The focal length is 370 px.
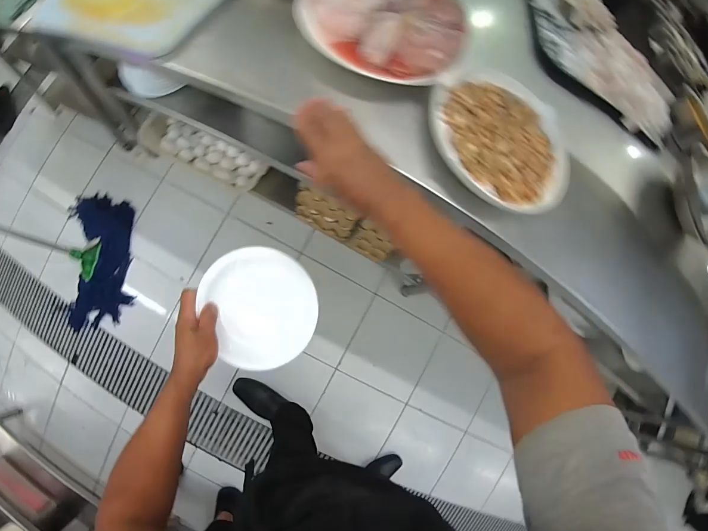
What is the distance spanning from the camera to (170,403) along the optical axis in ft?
1.295

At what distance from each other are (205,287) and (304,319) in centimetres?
16.0

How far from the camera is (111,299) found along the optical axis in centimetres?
110.8

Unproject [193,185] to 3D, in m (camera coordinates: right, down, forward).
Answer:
(-0.592, -0.308, 1.254)

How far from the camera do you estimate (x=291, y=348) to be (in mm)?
533

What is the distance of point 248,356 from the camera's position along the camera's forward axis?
0.514m

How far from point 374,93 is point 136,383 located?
1.213m

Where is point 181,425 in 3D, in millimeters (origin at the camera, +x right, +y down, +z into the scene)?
(-221, 207, 405)

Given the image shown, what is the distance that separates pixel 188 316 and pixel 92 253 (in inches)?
37.84

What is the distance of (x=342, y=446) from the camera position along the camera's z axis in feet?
4.003

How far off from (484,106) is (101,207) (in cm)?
133.1

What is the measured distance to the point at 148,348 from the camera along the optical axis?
1.128 meters

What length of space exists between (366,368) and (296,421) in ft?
1.054

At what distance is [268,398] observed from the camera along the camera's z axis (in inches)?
45.34

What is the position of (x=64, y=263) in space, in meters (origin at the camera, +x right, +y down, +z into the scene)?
(-1.101, -0.029, 1.080)

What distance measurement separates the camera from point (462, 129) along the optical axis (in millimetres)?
465

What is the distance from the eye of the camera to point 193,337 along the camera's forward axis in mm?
461
